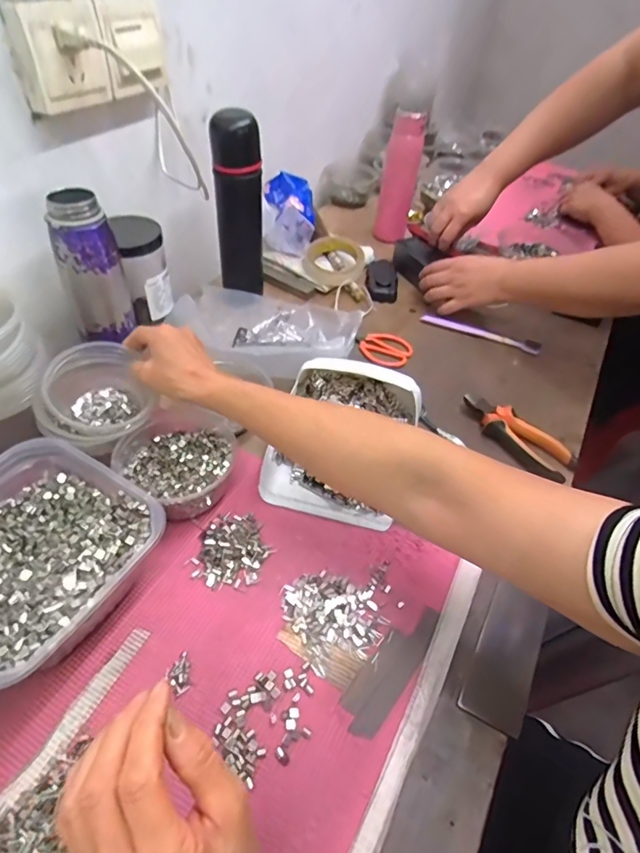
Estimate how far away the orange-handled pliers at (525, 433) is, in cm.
60.3
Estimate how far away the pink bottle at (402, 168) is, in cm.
90.2
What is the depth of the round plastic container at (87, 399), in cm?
50.1
